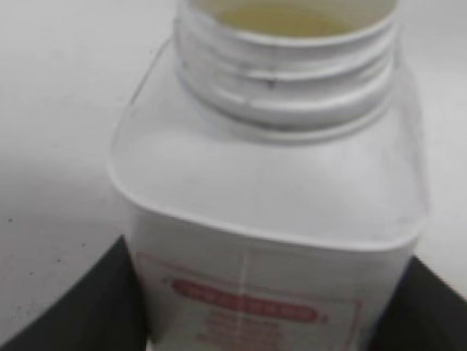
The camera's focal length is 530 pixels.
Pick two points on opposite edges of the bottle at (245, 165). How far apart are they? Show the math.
Real span ≈ 12.1 cm
Opposite edges: (110, 165), (422, 165)
Span in pixels = 422 − 110 = 312 px
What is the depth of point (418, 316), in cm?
8.5
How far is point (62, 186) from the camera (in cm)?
19.4
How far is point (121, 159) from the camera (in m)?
0.198
